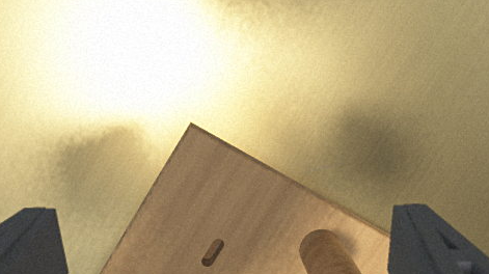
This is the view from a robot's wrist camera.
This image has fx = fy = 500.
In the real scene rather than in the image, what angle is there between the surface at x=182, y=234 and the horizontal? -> around 0 deg
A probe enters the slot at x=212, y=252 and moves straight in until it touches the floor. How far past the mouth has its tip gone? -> around 0.6 centimetres
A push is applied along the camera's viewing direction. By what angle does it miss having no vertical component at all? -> around 76 deg
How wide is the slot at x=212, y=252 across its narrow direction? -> around 0.5 centimetres
